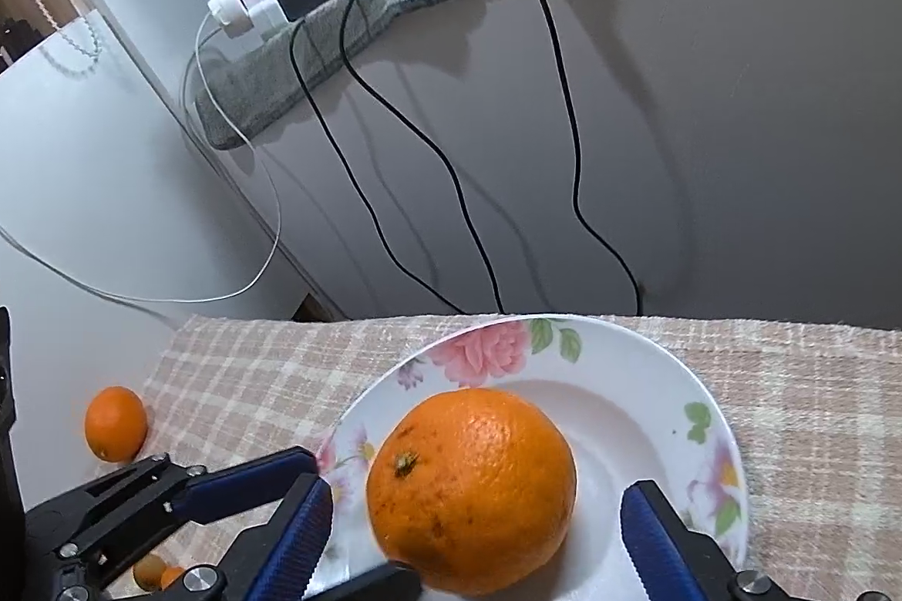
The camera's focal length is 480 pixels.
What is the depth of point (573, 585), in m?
0.153
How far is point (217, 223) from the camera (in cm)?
51.3
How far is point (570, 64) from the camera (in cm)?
28.2
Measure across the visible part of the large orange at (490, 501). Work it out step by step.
True span ≈ 6.6 cm
Opposite edges: (392, 431), (557, 550)
Span in the image = √((557 - 392)² + (550 - 431)²) = 203 px
